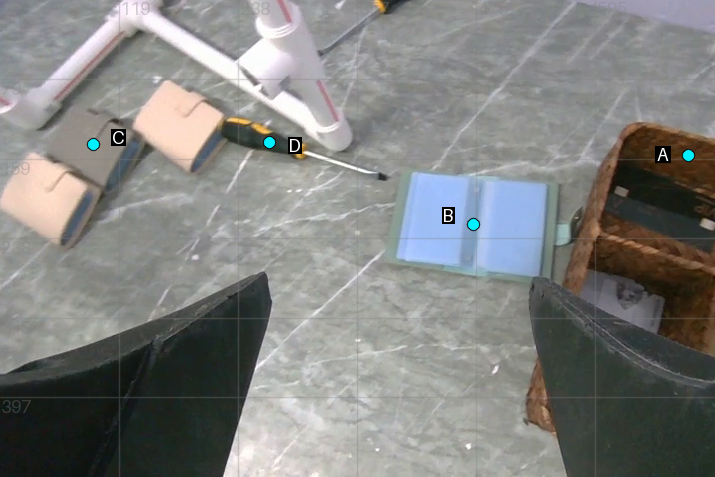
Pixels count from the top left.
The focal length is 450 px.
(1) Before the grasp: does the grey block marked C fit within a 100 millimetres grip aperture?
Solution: Yes
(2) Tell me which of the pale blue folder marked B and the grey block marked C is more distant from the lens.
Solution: The grey block
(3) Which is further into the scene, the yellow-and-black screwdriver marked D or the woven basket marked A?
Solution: The yellow-and-black screwdriver
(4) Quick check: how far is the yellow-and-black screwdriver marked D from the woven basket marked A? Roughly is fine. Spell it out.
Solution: Four hundred thirteen millimetres
